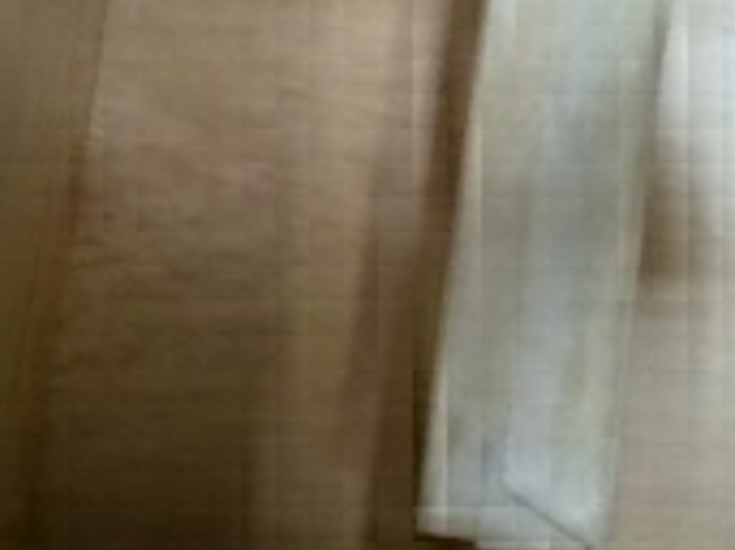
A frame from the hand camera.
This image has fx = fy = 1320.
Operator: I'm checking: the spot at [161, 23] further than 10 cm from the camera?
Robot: Yes.
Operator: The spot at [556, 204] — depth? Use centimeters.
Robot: It's 22.8 cm away.
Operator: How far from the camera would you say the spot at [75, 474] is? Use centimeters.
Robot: Roughly 25.4 cm.
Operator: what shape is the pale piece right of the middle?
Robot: a long, narrow strip
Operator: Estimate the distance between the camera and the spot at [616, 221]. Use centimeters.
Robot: About 22.7 cm from the camera.
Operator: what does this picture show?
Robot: a blurry close-up of a pale greyish strip against brown and tan surfaces.
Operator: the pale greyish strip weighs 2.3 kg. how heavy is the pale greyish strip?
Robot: 2.3 kg
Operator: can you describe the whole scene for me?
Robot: it's a very blurry close-up, mostly of brown and tan surfaces that look a bit like wood. a long whitish-grey strip runs from the top down to the bottom, right of the middle. there's a lighter beige area with a brown smudge at the far right.
